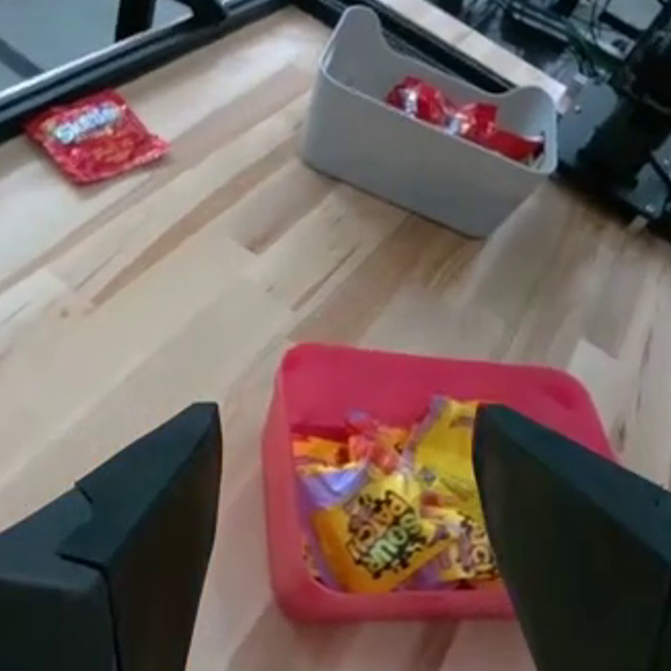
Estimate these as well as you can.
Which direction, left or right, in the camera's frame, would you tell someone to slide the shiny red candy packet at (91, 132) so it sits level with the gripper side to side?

right

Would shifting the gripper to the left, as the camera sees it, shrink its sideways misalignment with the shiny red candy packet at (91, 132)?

yes

